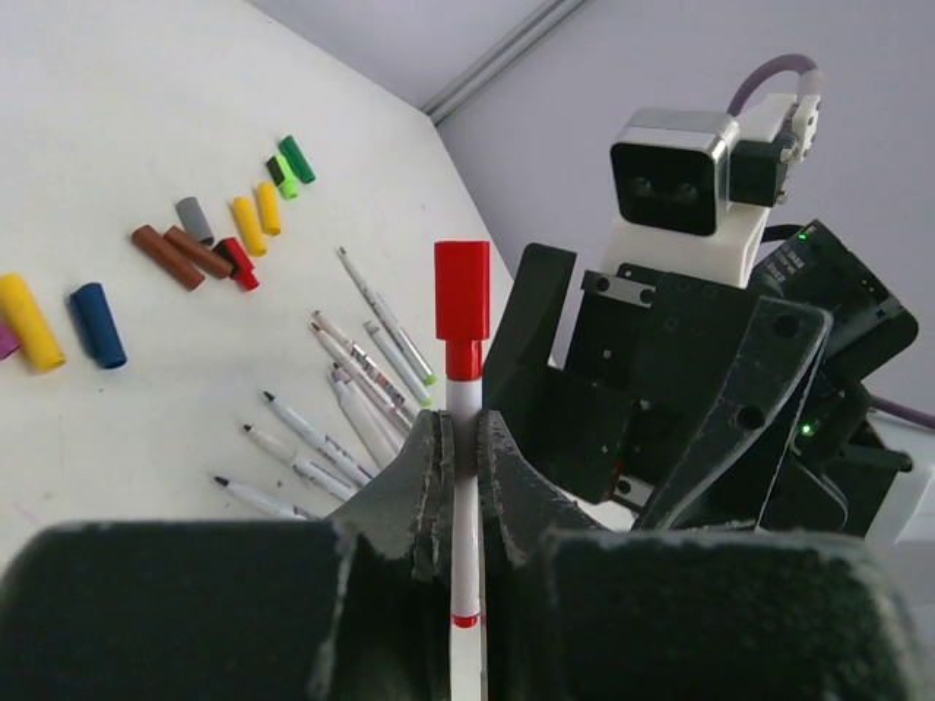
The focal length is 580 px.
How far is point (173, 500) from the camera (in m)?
0.260
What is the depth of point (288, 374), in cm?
35.8
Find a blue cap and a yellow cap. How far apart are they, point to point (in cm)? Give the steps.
Blue cap: at (98, 324), depth ≈ 26.2 cm
Yellow cap: at (28, 322), depth ≈ 23.5 cm
Offset across the image ≈ 1.2 cm
Depth offset = 26.2 - 23.5 = 2.7 cm
Straight-line distance = √(offset across the image² + depth offset²) = √(1.2² + 2.7²) = 3.0 cm
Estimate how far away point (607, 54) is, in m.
0.767
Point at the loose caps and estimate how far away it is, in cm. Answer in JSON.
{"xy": [196, 251], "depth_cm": 33.2}
